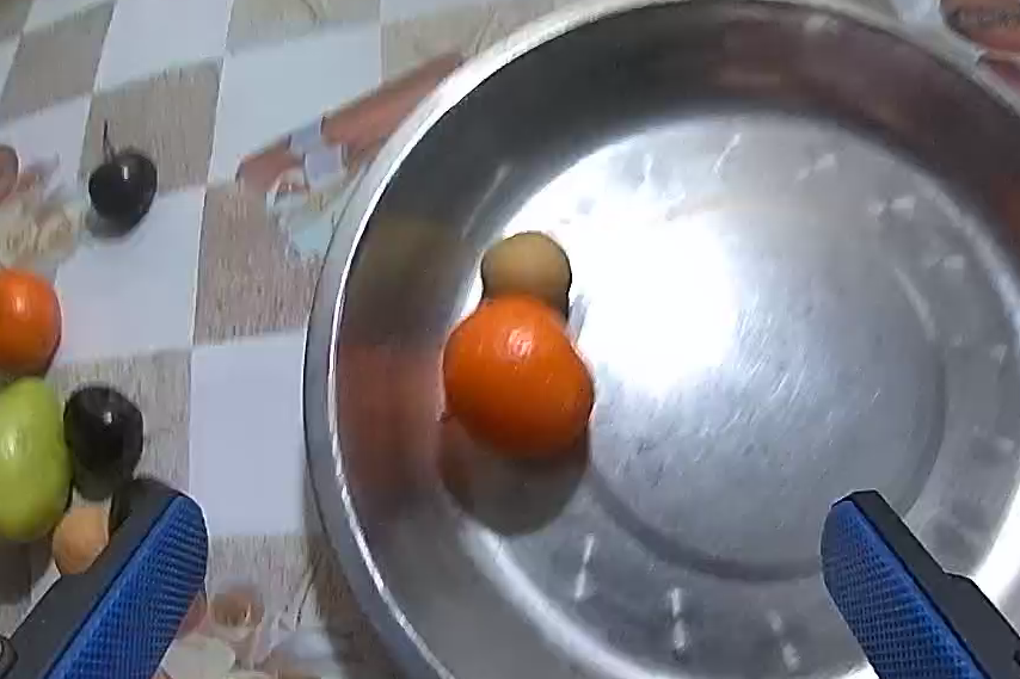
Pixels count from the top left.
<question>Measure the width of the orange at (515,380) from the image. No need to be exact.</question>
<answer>Approximately 3 cm</answer>
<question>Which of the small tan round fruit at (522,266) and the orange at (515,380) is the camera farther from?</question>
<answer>The small tan round fruit</answer>
